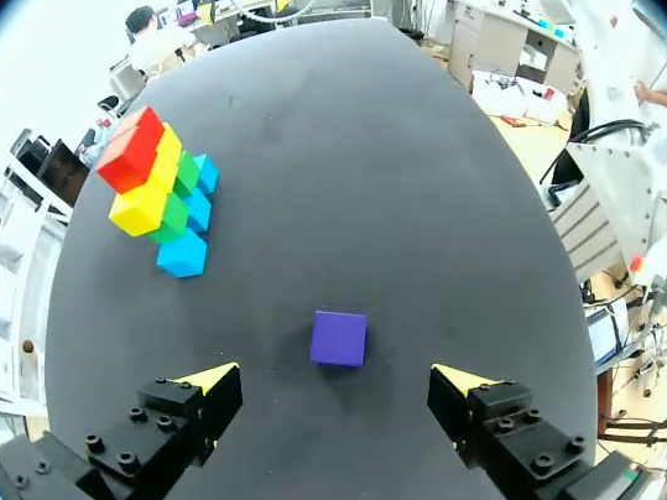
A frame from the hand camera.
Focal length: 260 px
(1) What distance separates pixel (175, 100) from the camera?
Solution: Approx. 37.8 cm.
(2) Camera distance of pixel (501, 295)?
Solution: Approx. 16.9 cm.
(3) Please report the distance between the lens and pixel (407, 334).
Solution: Approx. 16.6 cm.
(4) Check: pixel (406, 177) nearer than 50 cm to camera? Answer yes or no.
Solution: Yes.
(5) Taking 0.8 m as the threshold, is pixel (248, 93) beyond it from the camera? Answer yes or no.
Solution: No.
